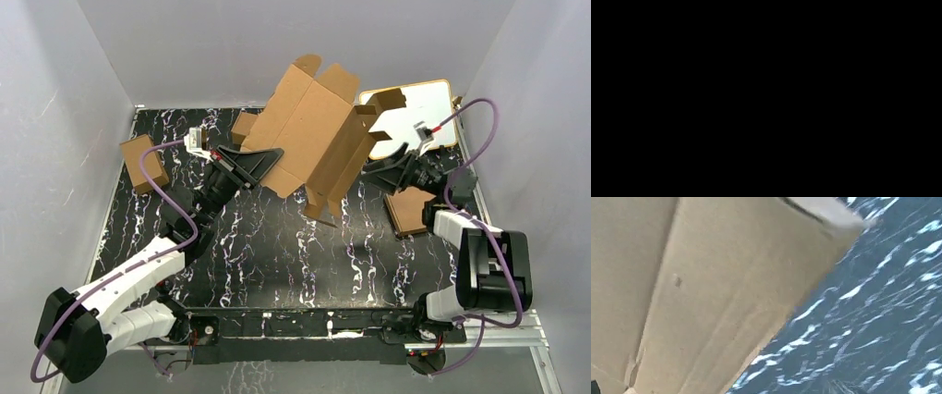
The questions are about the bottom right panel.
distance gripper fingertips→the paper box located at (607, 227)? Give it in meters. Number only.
0.066
